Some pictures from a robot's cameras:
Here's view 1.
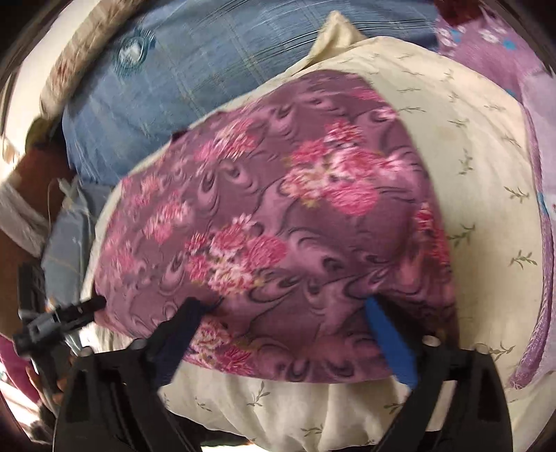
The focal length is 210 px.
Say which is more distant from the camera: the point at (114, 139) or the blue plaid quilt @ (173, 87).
the point at (114, 139)
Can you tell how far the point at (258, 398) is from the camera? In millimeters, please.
106 mm
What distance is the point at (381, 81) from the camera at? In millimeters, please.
169 mm
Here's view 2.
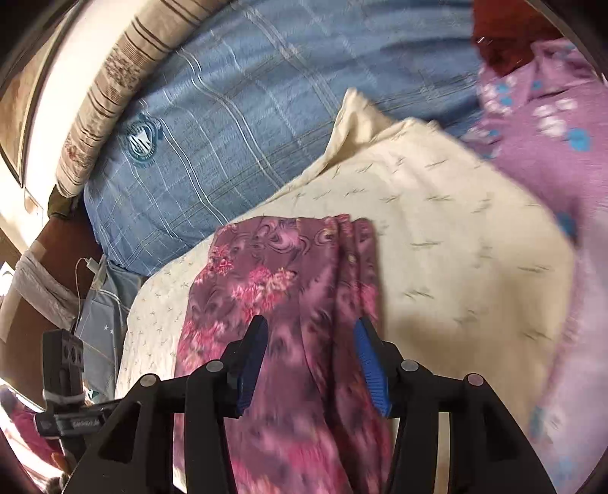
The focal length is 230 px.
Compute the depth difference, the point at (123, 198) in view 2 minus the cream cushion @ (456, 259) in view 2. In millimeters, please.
331 mm
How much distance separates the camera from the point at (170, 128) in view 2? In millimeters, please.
381 mm
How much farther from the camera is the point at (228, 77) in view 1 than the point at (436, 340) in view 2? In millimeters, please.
197 mm
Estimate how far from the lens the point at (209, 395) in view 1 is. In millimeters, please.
121 mm
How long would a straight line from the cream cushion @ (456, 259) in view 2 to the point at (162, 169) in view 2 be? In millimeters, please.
569 mm
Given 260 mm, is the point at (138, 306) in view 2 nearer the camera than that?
no
